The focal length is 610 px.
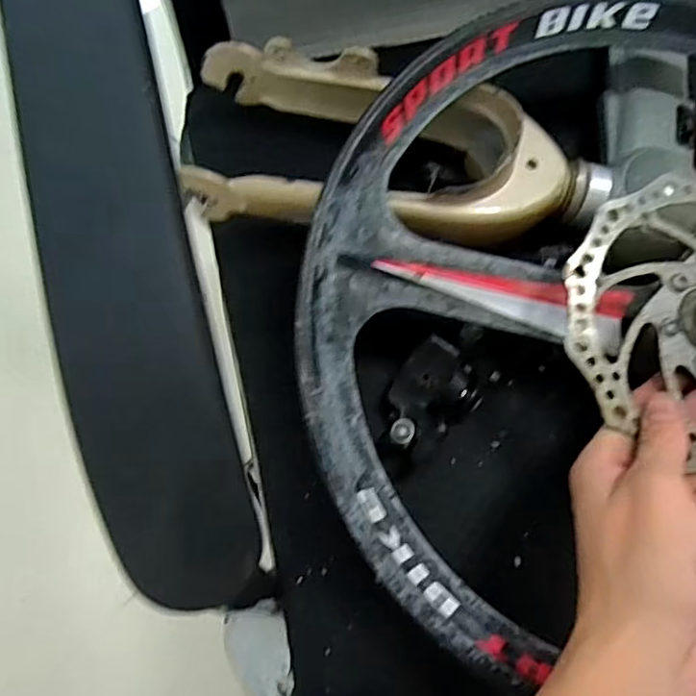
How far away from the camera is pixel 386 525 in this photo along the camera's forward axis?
1.014 ft

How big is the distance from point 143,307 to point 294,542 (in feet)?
0.722

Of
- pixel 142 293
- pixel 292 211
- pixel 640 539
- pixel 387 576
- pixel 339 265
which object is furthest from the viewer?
pixel 292 211

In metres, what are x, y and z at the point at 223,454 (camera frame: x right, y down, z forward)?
(-0.037, 0.031, 0.182)

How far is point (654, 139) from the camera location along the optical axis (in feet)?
1.288

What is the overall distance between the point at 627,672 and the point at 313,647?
0.171m

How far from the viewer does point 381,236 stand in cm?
33.6

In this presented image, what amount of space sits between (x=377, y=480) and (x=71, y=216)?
19.6cm

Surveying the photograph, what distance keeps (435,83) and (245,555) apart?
280 millimetres

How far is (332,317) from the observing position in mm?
323

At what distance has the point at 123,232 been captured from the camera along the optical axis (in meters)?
0.178

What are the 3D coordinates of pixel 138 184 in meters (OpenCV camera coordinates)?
(-0.062, -0.049, 0.183)

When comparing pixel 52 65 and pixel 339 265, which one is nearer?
pixel 52 65

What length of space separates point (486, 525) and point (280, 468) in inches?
4.93

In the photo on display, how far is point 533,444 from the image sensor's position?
0.375 metres

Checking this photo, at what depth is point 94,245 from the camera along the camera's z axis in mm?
176

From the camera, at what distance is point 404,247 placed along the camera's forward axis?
1.108 ft

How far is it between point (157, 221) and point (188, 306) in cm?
2.7

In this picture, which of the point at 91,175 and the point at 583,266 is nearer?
the point at 91,175

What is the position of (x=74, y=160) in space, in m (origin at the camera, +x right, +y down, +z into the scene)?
(-0.082, -0.056, 0.184)

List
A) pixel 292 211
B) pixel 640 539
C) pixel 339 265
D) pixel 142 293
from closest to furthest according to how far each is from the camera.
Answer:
1. pixel 142 293
2. pixel 640 539
3. pixel 339 265
4. pixel 292 211

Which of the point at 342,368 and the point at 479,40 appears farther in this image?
the point at 479,40

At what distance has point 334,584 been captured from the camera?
1.124ft
